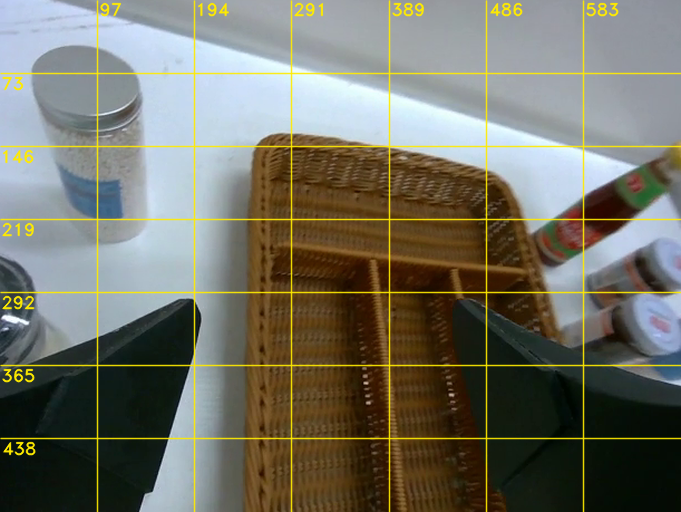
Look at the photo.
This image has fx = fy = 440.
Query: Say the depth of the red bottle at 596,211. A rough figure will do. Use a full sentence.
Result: The red bottle at 596,211 has a depth from the camera of 47 centimetres.
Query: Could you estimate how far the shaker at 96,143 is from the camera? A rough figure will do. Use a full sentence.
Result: From where the picture was taken, the shaker at 96,143 is about 27 centimetres away.
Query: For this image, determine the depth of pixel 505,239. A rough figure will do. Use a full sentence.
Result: Pixel 505,239 lies at roughly 48 centimetres from the camera.
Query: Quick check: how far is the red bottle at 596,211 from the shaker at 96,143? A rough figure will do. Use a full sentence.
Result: The direct distance between the red bottle at 596,211 and the shaker at 96,143 works out to 47 centimetres.
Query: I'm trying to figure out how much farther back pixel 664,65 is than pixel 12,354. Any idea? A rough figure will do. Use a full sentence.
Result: The range offset of pixel 664,65 beyond pixel 12,354 is 40 centimetres.
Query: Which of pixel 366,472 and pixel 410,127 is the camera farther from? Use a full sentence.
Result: In this photo, of pixel 366,472 and pixel 410,127, the more distant one is pixel 410,127.
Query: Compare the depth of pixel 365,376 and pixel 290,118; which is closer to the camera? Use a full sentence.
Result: Of pixel 365,376 and pixel 290,118, the one in front from the camera's view is pixel 365,376.
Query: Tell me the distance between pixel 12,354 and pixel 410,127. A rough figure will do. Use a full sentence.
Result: Going straight from pixel 12,354 to pixel 410,127 covers 50 centimetres.
